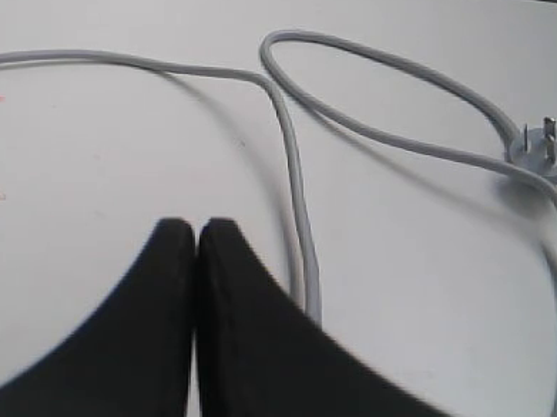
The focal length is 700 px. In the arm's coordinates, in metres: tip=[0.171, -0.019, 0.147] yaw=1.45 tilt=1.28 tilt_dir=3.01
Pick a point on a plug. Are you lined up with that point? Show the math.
Plug: pixel (549, 147)
Going straight down, the gripper lands: below the image
Error right in the image ≈ 0.226 m
Error up in the image ≈ 0.244 m
Image right, in the arm's axes = (cos(yaw), sin(yaw)) = (cos(1.45), sin(1.45)) = (0.121, 0.993)
Image up, in the arm's axes = (-sin(yaw), cos(yaw)) = (-0.993, 0.121)
Move = error right × image right + error up × image up = 0.226 × (0.121, 0.993) + 0.244 × (-0.993, 0.121) = (-0.215, 0.254) m
Goal = tip + move = (0.171, -0.019) + (-0.215, 0.254) = (-0.044, 0.235) m
Distance to move = √((-0.215)² + 0.254²) = 0.333 m
Lined up (within 0.02 m)? 0.333 ≥ 0.02, so no
